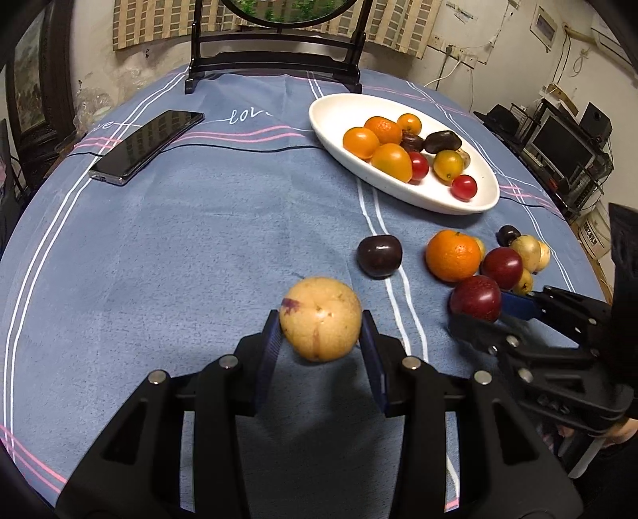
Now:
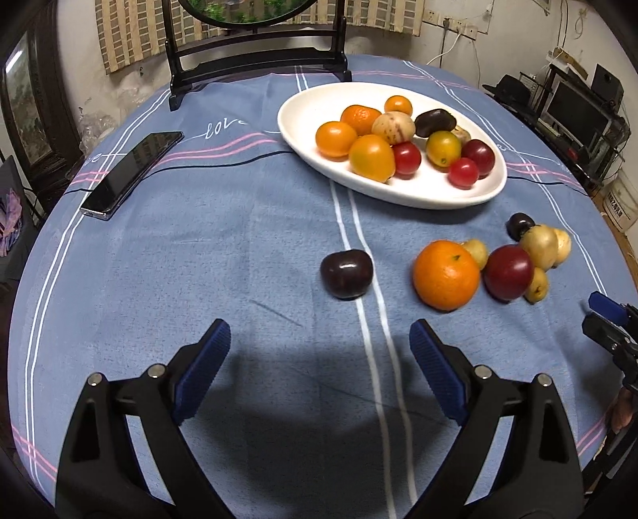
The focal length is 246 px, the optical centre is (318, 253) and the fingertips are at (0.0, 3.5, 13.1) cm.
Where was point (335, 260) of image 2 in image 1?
[373, 242]
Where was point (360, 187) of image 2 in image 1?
[384, 186]
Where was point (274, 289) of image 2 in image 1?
[315, 265]
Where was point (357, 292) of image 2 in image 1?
[387, 272]
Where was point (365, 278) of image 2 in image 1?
[398, 259]
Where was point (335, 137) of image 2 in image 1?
[362, 141]
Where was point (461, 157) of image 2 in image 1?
[463, 174]
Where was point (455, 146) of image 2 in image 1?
[459, 164]
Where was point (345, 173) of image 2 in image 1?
[375, 171]
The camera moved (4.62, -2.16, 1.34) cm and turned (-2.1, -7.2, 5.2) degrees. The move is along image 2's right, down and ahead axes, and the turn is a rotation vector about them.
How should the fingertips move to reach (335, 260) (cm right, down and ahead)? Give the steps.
Match in image 1: (373, 242)
Lens distortion: small
Without the rotation = (373, 242) rotated by (2.1, 7.2, -5.2) degrees = (405, 226)
Shift in x = 405 - 335 = 70 px
Pixels from centre = 405 - 318 = 87 px
Depth = (focal length · move right - pixels from centre · move ahead) / shift = (246 · 4.62 - 87 · 1.34) / 70 = (1136.52 - 116.58) / 70 = 1019.94 / 70 = 14.6 cm
Right of the camera = (x - centre x) · depth / focal length = (335 - 318) · 14.6 / 246 = 1.0 cm
Down from the camera = (y - centre y) · depth / focal length = (260 - 253) · 14.6 / 246 = 0.4 cm
Offset = (right, down, depth) - fingertips = (1.0, 0.4, 14.6) - (0.0, 3.5, 13.1) = (1.0, -3.1, 1.5) cm
Would the fingertips close on that exact spot? no
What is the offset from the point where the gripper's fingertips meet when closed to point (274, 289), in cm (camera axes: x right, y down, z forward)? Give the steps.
Match in image 1: (315, 265)
Lens distortion: small
Without the rotation = (315, 265) rotated by (2.1, 7.2, -5.2) degrees = (347, 255)
Shift in x = 347 - 274 = 73 px
Pixels from centre = 347 - 318 = 29 px
Depth = (focal length · move right - pixels from centre · move ahead) / shift = (246 · 4.62 - 29 · 1.34) / 73 = (1136.52 - 38.86) / 73 = 1097.66 / 73 = 15.0 cm
Right of the camera = (x - centre x) · depth / focal length = (274 - 318) · 15.0 / 246 = -2.7 cm
Down from the camera = (y - centre y) · depth / focal length = (289 - 253) · 15.0 / 246 = 2.2 cm
Offset = (right, down, depth) - fingertips = (-2.7, 2.2, 15.0) - (0.0, 3.5, 13.1) = (-2.7, -1.3, 1.9) cm
Would the fingertips close on that exact spot? no
